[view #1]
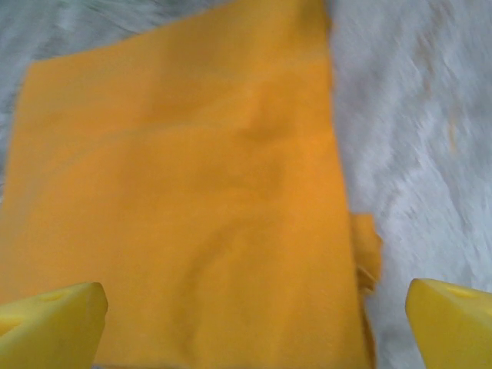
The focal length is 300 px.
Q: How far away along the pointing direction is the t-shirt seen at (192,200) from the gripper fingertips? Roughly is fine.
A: around 12 centimetres
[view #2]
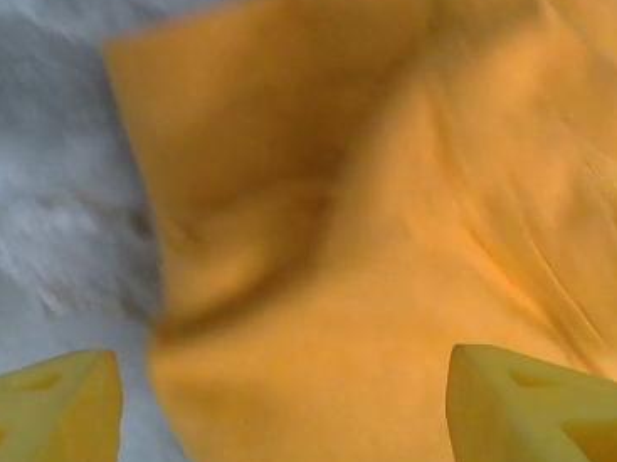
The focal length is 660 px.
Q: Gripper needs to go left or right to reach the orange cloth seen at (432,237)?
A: right
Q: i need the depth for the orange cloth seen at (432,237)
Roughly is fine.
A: around 13 centimetres
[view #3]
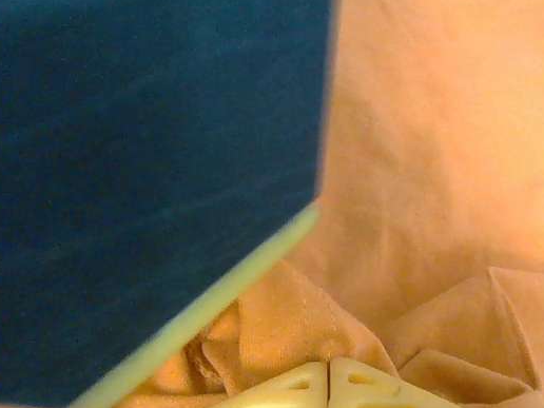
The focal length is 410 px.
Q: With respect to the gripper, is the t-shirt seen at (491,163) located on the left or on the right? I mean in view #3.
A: right
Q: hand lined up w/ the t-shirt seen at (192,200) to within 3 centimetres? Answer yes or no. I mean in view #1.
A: no
